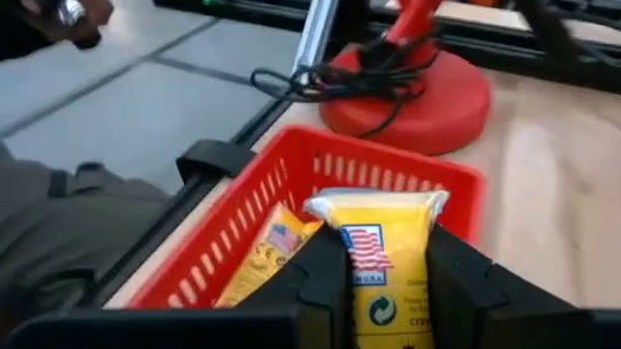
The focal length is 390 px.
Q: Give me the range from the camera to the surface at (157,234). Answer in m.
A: 0.236
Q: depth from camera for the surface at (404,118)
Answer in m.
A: 0.271
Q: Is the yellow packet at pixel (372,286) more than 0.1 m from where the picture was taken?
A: no
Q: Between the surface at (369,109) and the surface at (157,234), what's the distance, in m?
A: 0.163
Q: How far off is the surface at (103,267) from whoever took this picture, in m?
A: 0.220
